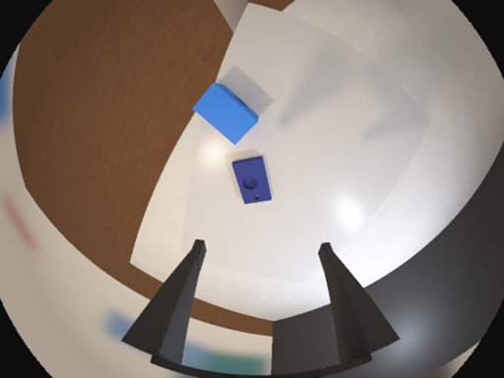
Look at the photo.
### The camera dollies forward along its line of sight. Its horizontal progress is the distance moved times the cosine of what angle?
57 deg

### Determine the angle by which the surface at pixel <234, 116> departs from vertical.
90 deg

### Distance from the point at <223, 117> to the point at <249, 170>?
0.108 m

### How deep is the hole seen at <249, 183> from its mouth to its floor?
0.007 m

